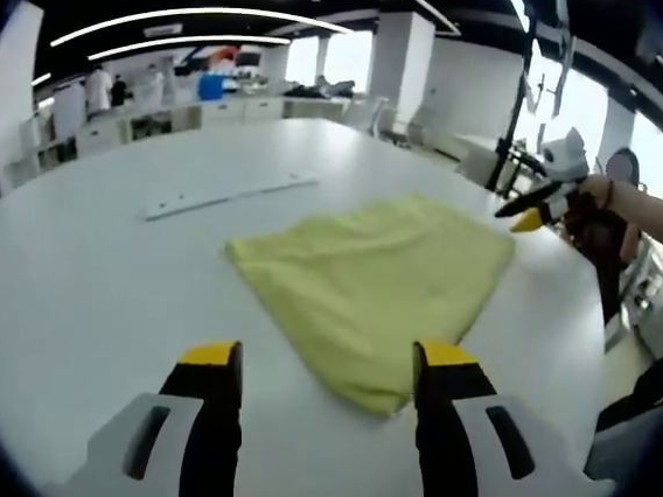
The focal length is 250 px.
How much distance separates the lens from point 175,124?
3.217m

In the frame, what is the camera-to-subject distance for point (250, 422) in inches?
4.70

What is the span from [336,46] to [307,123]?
5.486 meters

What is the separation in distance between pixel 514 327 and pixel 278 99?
2477mm

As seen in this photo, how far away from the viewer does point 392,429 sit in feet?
0.414

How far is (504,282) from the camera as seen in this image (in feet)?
0.860

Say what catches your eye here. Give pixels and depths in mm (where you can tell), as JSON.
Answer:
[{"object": "thin white strip", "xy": [230, 194], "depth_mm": 339}, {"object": "white table", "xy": [83, 281]}, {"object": "yellow folded cloth", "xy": [375, 281], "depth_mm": 234}]

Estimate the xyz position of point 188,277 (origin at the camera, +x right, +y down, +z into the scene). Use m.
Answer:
(-0.134, 0.028, 0.205)

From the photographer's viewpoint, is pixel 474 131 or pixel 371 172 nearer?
pixel 371 172

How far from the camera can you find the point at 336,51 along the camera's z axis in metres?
4.441

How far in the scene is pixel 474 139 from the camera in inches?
71.77

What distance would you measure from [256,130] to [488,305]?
768mm

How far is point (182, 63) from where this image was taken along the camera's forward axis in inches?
146.95

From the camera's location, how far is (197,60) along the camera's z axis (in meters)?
3.659

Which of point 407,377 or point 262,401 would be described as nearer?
point 262,401

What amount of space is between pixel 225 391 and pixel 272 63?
7.356 meters

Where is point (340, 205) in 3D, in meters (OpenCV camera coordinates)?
(0.013, -0.062, 0.356)

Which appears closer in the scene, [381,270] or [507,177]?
[381,270]
